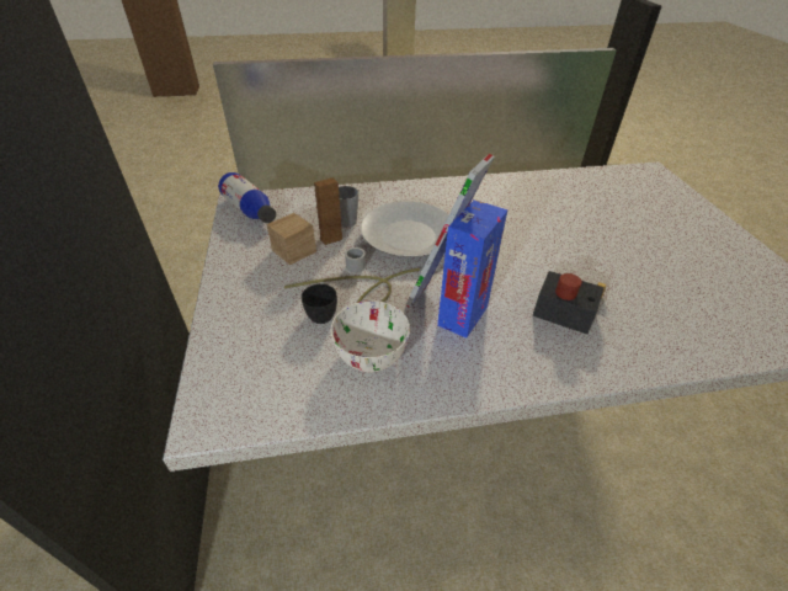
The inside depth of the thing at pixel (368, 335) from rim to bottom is 5.0 cm.
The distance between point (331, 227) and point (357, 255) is 7.1 cm.
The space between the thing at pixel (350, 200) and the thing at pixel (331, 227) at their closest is 1.9 cm.
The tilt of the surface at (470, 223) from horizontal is 0°.
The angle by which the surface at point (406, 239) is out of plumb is 90°.
